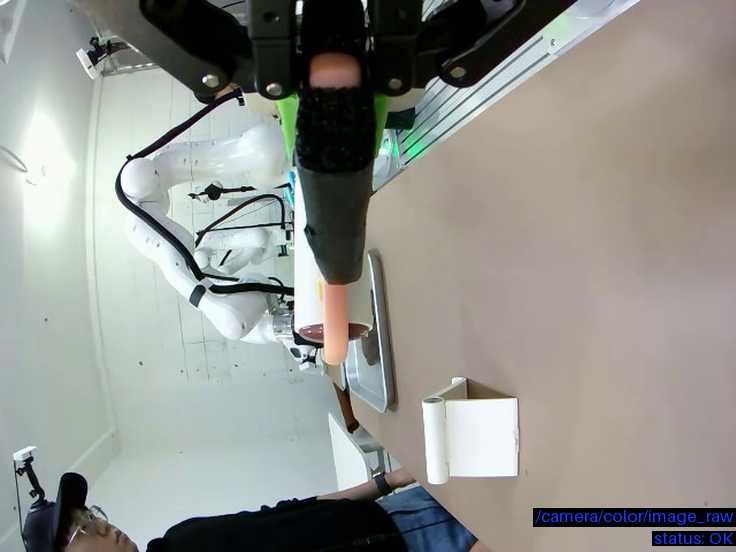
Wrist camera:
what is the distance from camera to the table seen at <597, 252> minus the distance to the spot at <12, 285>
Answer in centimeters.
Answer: -155.6
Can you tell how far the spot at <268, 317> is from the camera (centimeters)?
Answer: 92.3
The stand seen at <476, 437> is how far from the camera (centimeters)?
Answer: 45.9
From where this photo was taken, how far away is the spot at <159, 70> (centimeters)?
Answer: 349.0
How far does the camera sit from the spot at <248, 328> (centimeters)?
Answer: 89.6
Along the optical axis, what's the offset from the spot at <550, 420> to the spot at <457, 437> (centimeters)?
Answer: 7.7
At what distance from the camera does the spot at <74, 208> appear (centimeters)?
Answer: 283.7
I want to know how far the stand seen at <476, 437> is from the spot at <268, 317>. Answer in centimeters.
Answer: 59.1
